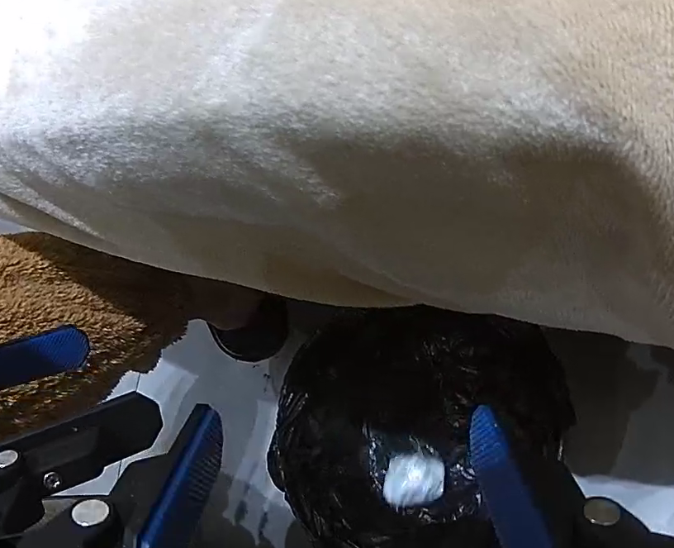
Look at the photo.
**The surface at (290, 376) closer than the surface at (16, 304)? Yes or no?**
No

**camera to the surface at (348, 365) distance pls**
The camera is 0.48 m from the surface at (348, 365).

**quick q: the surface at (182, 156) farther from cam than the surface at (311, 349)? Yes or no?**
No

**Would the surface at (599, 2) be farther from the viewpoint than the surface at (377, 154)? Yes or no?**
No

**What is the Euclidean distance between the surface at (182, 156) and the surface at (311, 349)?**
I'd say 0.30 m.

